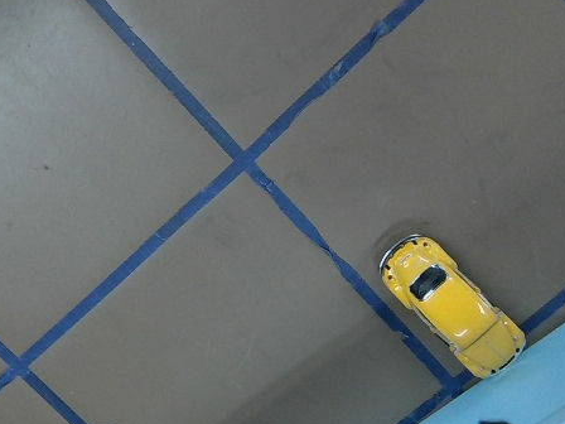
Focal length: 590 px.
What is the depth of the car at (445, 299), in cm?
41.7
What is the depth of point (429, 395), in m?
0.455
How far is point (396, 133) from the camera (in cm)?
41.6
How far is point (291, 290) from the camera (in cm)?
44.1
